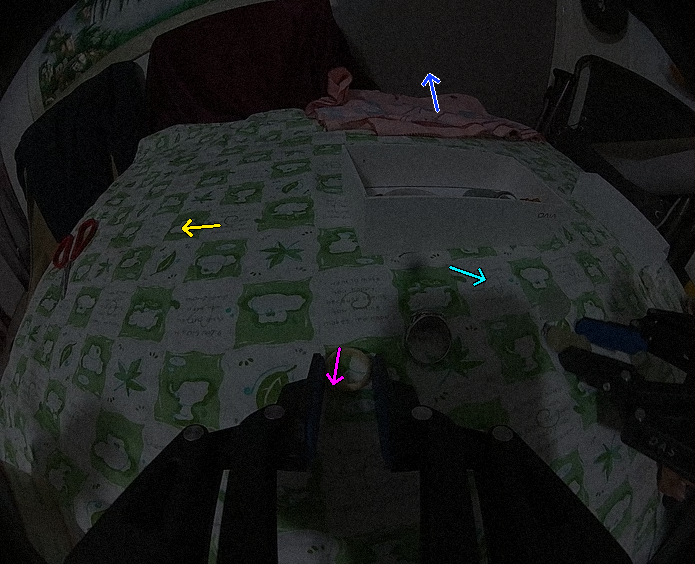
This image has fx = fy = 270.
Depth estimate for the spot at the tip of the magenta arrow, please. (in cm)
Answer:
12.3 cm
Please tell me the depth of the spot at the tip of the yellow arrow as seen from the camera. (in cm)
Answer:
20.2 cm
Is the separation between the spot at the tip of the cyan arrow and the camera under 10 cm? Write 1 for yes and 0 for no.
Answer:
0
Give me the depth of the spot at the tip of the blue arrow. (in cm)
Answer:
56.5 cm
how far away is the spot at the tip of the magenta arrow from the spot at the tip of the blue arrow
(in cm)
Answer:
86.0 cm
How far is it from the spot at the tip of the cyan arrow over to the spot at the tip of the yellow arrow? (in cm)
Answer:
24.9 cm
